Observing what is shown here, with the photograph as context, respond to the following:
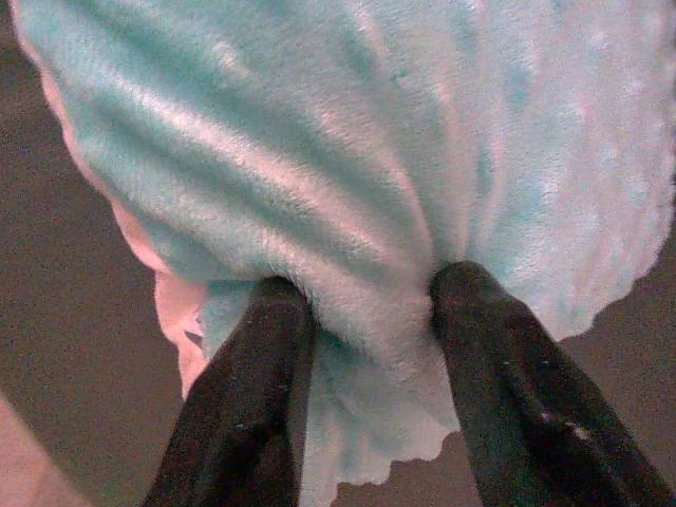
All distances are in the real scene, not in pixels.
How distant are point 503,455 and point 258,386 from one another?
3.9cm

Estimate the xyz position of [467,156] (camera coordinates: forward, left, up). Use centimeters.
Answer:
(9.1, -2.8, 2.0)

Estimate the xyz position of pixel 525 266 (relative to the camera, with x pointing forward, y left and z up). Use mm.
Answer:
(108, -47, -4)

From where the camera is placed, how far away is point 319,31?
7.1 cm

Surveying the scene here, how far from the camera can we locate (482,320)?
74 millimetres

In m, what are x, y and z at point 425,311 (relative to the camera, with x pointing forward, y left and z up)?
(0.093, -0.019, -0.013)

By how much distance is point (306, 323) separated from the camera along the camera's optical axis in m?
0.079

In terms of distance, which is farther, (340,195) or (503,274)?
(503,274)

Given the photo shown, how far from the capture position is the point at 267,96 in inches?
2.89

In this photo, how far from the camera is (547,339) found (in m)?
0.068

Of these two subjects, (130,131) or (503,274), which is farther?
(503,274)

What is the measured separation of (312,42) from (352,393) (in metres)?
0.076

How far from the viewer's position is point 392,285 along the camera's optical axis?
8.8cm

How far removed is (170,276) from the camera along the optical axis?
0.325 ft

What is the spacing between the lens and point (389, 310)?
0.089 m

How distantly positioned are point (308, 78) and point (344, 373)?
6.3cm

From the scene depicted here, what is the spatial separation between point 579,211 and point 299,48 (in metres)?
0.087

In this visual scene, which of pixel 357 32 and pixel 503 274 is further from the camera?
pixel 503 274

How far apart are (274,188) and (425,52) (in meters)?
0.037

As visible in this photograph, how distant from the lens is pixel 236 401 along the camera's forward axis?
0.061 meters
